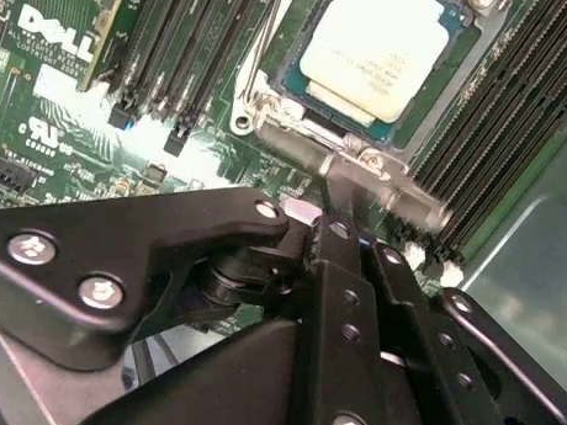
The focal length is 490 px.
1. At what distance from the camera does the metal frame bar @ x=327, y=148 appear?
a) 19.0 cm
b) 33.6 cm
c) 59.3 cm
a)
2. What is the depth value of the cpu @ x=382, y=42?
a) 4.8 cm
b) 17.3 cm
c) 7.3 cm
d) 11.3 cm
b)
3. what depth is the spot at pixel x=433, y=301 at
a) 12.2 cm
b) 5.6 cm
c) 58.9 cm
d) 26.8 cm
a)
4. In this photo, does the spot at pixel x=531, y=286 lie less than 7 cm from the point the shot was taken from?
a) No
b) Yes
a)
5. Determine the distance from the cpu @ x=382, y=42 to the metal frame bar @ x=327, y=148.
a) 8.6 cm
b) 4.3 cm
c) 2.2 cm
b)
6. Compute the depth of the spot at pixel x=406, y=58 in camera coordinates.
a) 33.8 cm
b) 9.1 cm
c) 65.1 cm
d) 17.6 cm
d)
